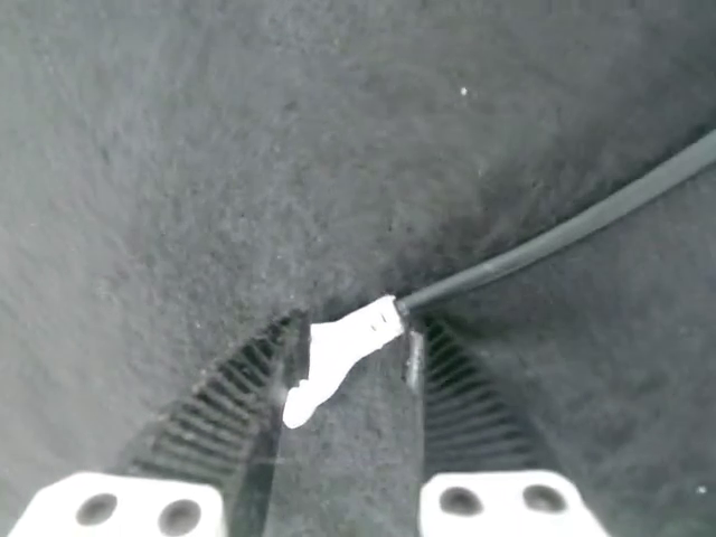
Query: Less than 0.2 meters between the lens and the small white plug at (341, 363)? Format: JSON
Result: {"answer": true}
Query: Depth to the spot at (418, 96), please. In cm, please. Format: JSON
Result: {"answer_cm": 9.4}
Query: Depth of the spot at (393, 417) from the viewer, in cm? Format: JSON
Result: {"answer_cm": 11.9}
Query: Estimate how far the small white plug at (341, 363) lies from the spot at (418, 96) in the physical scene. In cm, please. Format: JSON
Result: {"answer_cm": 6.0}
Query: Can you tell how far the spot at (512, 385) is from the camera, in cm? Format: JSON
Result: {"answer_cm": 10.8}
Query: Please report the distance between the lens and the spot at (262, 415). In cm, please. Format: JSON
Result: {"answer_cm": 9.2}
